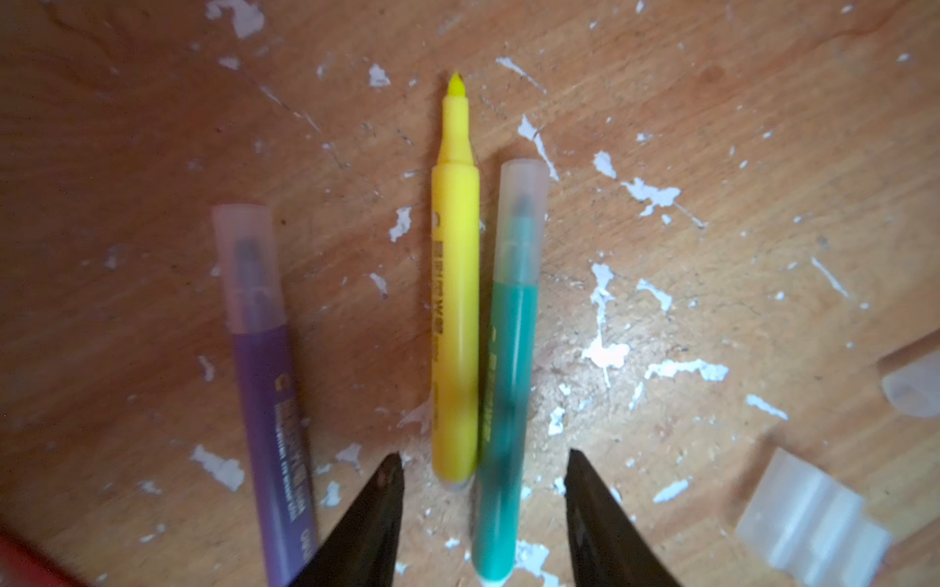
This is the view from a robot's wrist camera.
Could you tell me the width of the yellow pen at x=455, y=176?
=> 1.5 cm
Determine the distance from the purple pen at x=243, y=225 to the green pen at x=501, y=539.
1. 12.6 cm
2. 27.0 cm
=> 1.
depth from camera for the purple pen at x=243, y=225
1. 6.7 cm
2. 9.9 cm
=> 2.
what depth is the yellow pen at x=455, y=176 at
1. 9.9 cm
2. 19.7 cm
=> 1.
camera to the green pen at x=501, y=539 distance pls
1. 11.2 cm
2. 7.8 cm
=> 1.
